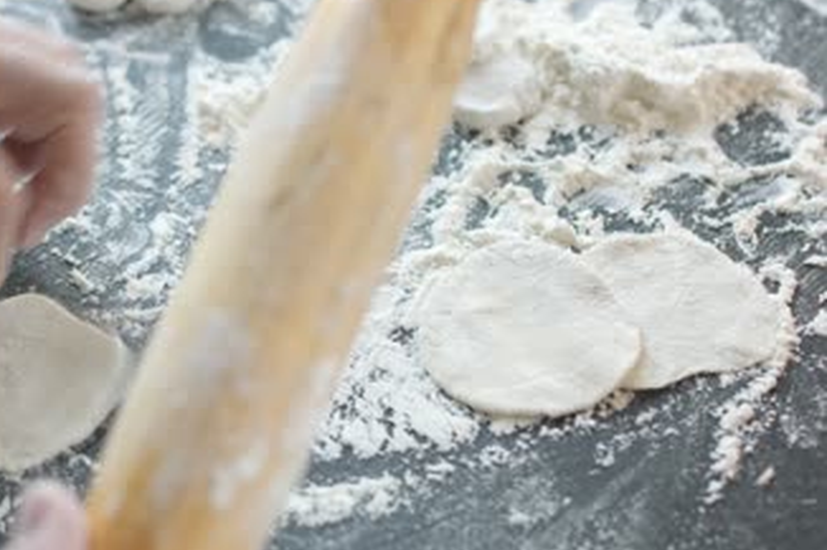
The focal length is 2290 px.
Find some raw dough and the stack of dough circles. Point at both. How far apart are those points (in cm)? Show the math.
Raw dough: pixel (523, 333), depth ≈ 83.7 cm
Stack of dough circles: pixel (589, 320), depth ≈ 84.0 cm
Offset in the image plane ≈ 2.5 cm
Depth offset = 84.0 − 83.7 = 0.3 cm
Straight-line distance = √(offset in the image plane² + depth offset²) = √(2.5² + 0.3²) = 2.5 cm
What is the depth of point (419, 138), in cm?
71.3
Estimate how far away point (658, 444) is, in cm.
81.3
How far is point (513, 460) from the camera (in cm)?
81.0
